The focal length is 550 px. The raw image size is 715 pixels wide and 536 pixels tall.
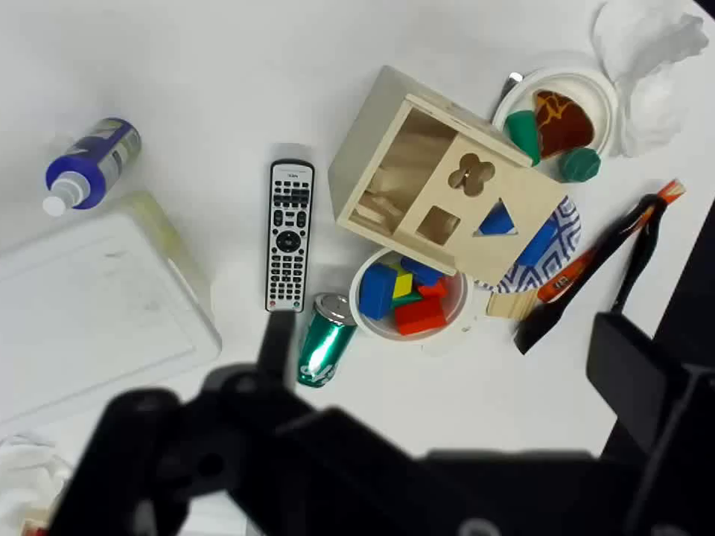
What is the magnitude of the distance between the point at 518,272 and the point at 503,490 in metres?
0.672

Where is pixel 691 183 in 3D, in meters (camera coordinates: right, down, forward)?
(0.428, -0.109, 0.719)

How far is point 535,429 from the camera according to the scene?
0.907 meters

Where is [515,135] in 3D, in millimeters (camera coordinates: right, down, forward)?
(184, -156, 646)

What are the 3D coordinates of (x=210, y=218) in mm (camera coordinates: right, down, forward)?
(-179, -60, 660)

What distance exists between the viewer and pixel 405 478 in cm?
8.1

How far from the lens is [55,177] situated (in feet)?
1.448

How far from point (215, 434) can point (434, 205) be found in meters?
0.465

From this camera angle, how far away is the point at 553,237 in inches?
28.16

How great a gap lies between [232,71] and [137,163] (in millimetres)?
152

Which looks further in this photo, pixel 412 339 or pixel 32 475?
pixel 32 475

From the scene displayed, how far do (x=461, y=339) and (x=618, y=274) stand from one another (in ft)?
0.768

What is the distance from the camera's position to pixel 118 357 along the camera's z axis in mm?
553

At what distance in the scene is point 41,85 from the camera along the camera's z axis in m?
0.564

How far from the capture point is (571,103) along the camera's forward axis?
0.645 m

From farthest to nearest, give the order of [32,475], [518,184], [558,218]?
[32,475] → [558,218] → [518,184]

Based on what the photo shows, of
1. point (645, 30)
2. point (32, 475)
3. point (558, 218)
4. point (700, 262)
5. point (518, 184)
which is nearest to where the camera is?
point (518, 184)

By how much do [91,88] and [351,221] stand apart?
0.314 metres

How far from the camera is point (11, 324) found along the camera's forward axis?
516 mm

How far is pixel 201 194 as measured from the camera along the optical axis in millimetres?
644

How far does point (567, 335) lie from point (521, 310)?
93 mm

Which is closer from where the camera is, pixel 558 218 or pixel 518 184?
pixel 518 184

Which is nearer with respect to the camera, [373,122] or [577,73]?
[373,122]
